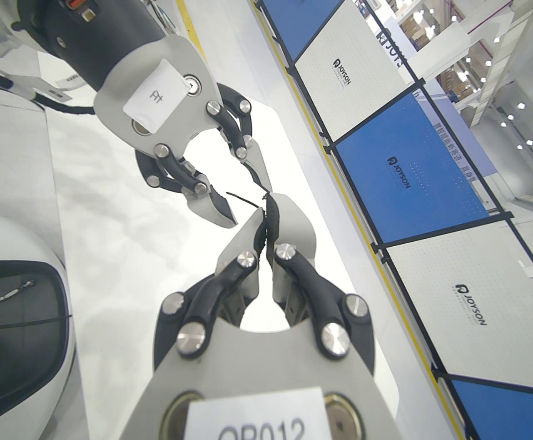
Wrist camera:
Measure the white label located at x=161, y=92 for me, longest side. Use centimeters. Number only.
4.3

